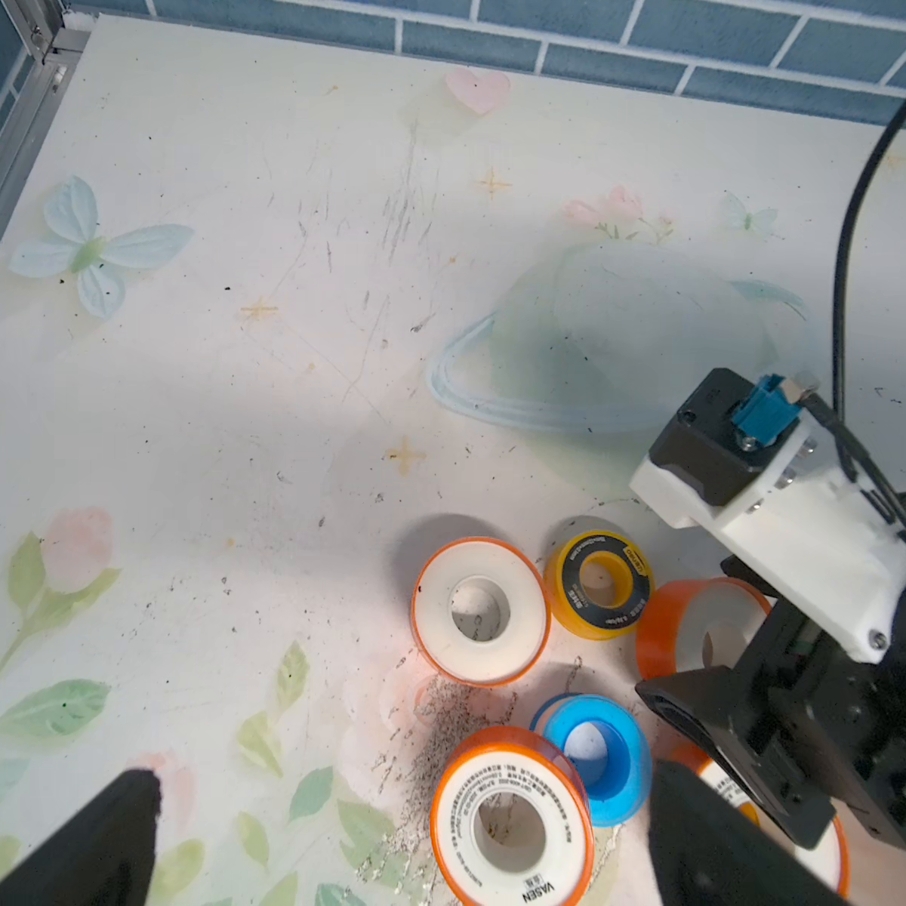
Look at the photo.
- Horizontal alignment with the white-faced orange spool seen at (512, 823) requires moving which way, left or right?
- Right
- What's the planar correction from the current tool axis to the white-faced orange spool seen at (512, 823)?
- Right 2.2 inches, down 6.5 inches
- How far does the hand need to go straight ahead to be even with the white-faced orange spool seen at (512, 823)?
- 3.6 inches
